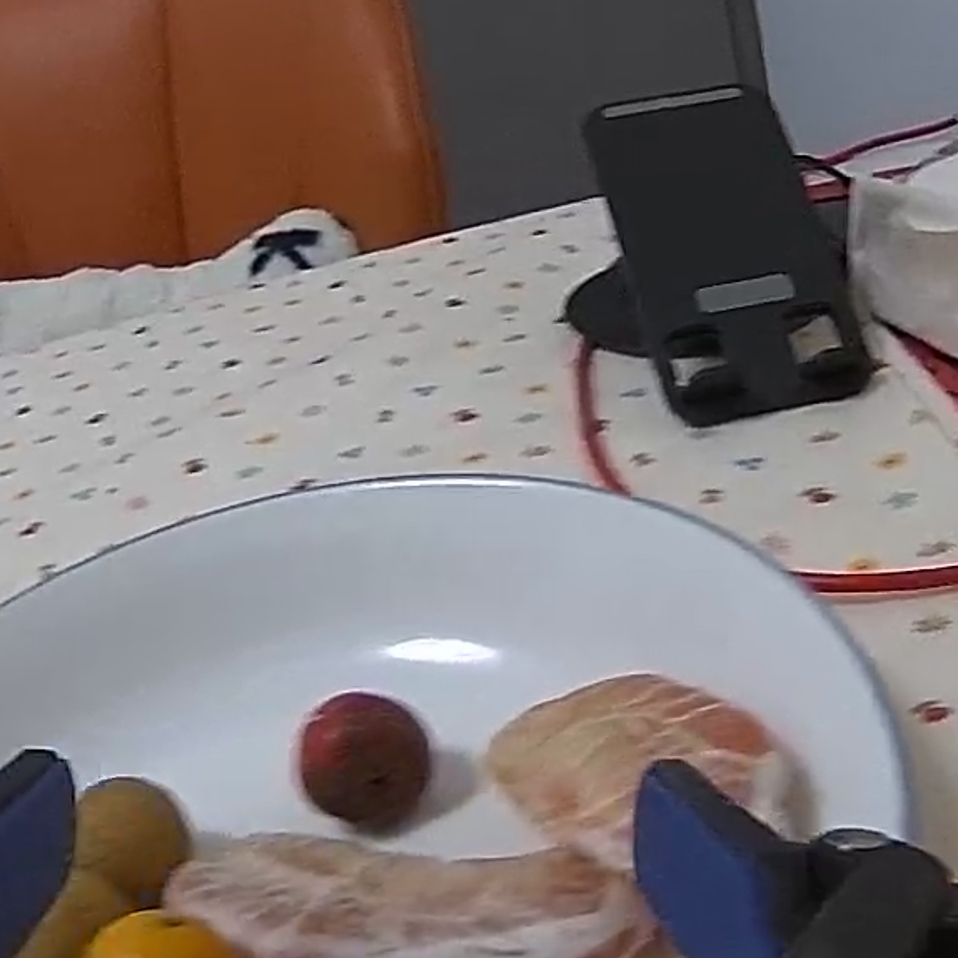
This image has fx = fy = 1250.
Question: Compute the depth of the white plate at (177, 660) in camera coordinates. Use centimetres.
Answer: About 27.6 cm from the camera.

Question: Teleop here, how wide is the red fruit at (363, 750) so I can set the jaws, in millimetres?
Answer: Approximately 25 mm.

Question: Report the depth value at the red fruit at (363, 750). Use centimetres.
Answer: Approximately 22.6 cm.

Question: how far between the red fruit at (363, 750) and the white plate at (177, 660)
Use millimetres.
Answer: Roughly 65 mm.

